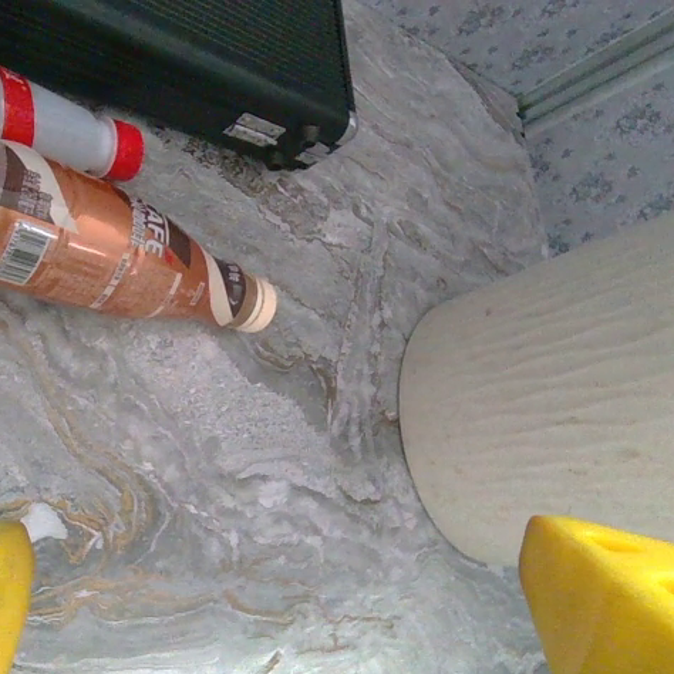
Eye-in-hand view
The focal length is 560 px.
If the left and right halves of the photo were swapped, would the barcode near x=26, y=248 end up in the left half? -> no
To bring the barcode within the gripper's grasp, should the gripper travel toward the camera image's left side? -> yes
